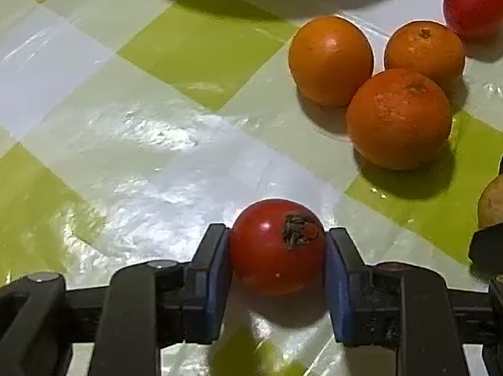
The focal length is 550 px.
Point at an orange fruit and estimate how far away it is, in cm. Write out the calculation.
Location: (397, 117)
Opposite edges: (354, 94), (443, 145)
Apparent span = √((443 − 354)² + (145 − 94)²) = 103 px
Real span ≈ 3.3 cm
Distance from the camera = focal length × real span ÷ apparent span = 550 × 3.3 ÷ 103 = 17.6 cm
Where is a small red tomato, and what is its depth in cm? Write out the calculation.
Location: (274, 240)
Opposite edges: (277, 198), (277, 295)
Apparent span = 295 − 198 = 97 px
Real span ≈ 2.7 cm
Distance from the camera = focal length × real span ÷ apparent span = 550 × 2.7 ÷ 97 = 15.3 cm
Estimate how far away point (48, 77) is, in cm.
21.6
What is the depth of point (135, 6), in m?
0.24
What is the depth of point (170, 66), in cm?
21.7
